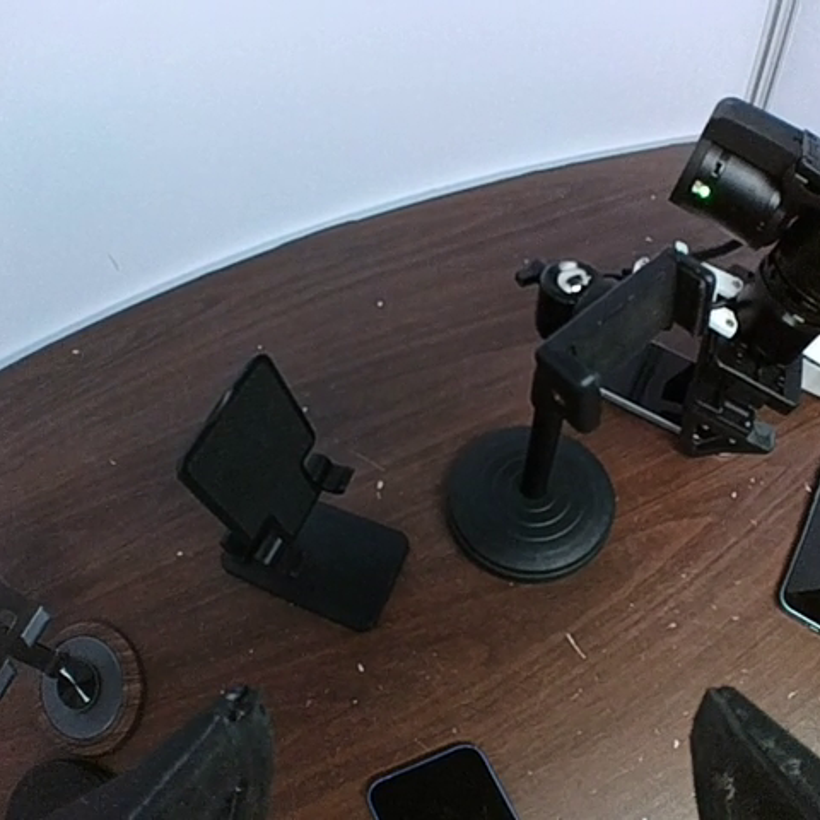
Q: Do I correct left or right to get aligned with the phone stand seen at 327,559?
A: left
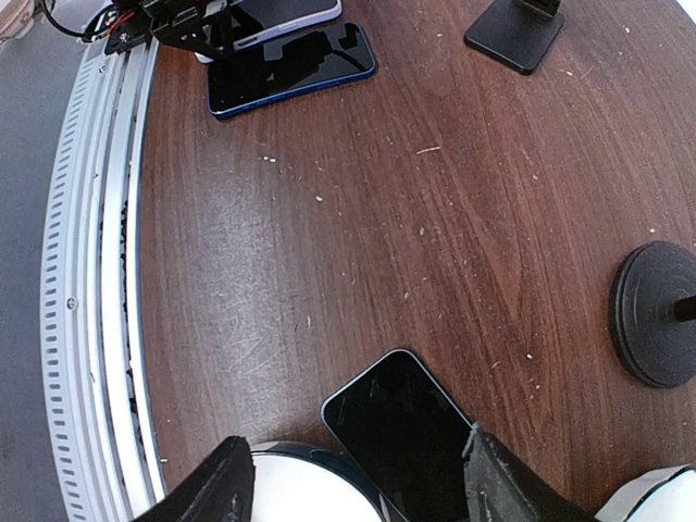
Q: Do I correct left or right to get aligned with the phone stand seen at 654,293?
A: right
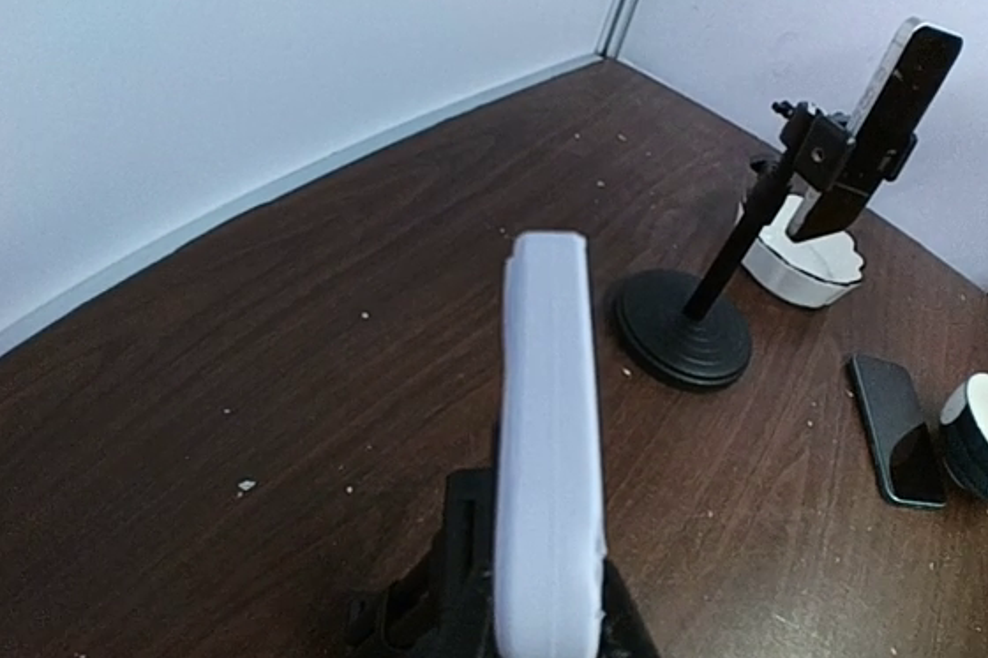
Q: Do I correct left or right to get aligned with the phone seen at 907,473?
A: right
